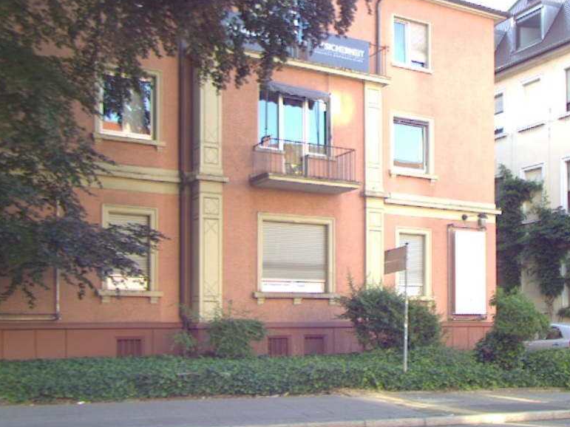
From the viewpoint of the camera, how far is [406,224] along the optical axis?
22.5m

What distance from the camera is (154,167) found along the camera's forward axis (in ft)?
62.0

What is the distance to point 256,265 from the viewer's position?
1932cm

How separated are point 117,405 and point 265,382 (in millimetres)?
3625

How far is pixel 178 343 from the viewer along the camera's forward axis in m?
18.8

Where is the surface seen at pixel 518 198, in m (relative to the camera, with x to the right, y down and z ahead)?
(9.88, -0.61, 30.39)

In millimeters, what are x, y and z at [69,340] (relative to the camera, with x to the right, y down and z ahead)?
(-5121, 2929, 17568)

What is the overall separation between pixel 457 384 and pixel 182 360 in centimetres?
566

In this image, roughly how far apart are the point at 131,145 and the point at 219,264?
3572 millimetres

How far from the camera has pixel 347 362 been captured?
48.7 ft

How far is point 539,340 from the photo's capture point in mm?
17528

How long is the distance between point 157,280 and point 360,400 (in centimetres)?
795

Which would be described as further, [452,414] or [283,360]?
[283,360]

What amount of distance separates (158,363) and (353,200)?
8.91 meters

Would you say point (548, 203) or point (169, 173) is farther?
point (548, 203)

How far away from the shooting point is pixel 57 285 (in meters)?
17.7

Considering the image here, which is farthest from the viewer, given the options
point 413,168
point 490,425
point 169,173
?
point 413,168

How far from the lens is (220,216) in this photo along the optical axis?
19.0m

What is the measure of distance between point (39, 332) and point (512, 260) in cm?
2015

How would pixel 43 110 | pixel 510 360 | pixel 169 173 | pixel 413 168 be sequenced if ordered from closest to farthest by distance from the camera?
pixel 43 110
pixel 510 360
pixel 169 173
pixel 413 168

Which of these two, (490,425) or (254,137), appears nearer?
(490,425)

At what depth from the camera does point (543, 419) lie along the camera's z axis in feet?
35.0

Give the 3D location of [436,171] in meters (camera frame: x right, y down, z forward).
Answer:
(4.85, -1.27, 23.26)
